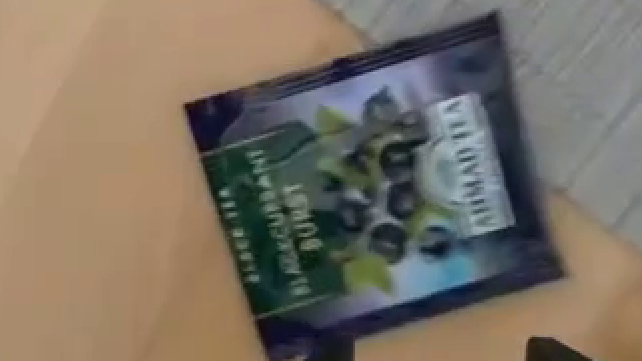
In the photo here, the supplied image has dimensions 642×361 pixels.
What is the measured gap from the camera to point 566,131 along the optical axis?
0.515 ft

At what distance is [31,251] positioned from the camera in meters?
0.16

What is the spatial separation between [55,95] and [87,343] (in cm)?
6.0

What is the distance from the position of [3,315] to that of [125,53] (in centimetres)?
7.0

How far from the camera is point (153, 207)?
6.26 inches

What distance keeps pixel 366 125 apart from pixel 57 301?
8.7cm

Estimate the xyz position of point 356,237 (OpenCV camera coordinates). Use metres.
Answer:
(0.009, 0.014, 0.157)

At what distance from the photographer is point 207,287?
0.523 ft

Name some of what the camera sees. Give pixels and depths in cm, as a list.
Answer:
- dark purple square tea-bag sachet (376, 187): 15.7 cm

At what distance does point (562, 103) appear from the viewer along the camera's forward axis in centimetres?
15.7

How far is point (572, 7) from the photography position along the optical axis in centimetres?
15.6

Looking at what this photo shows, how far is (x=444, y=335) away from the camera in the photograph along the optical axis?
15.9cm

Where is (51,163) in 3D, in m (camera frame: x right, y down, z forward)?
(-0.064, -0.004, 0.159)

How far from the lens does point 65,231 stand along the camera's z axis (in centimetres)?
15.9

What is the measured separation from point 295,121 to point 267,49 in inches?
0.71
